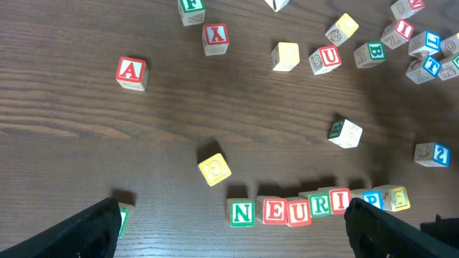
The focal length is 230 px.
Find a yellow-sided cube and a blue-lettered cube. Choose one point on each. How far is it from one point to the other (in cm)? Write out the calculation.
Yellow-sided cube: pixel (214, 168), depth ≈ 27.9 cm
Blue-lettered cube: pixel (432, 153), depth ≈ 34.2 cm
Gap in the image plane ≈ 32.0 cm
Depth gap = 34.2 - 27.9 = 6.3 cm
Total distance = √(gap in the image plane² + depth gap²) = √(32.0² + 6.3²) = 32.6 cm
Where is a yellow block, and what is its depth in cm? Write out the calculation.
Location: (346, 24)
Opposite edges: (340, 18), (354, 31)
Apparent size = √((354 - 340)² + (31 - 18)²) = 19 px
Real size ≈ 2.9 cm
Depth = focal length × real size / apparent size = 230 × 2.9 / 19 = 35.1 cm
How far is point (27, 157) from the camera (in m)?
0.27
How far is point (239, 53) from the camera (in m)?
0.34
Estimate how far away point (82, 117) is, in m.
0.29
